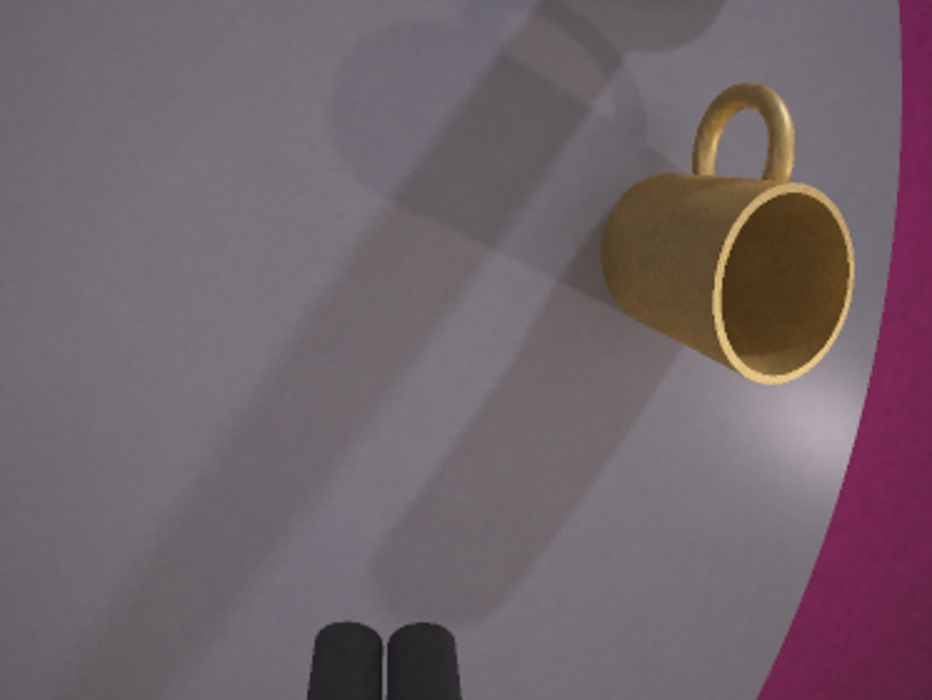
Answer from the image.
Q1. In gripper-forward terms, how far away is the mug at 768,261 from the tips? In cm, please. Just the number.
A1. 14

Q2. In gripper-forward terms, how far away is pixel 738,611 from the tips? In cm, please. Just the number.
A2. 18

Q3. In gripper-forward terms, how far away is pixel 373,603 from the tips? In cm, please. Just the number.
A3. 15

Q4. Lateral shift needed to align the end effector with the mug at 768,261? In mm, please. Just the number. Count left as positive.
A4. -158

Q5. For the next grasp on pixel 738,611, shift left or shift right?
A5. right

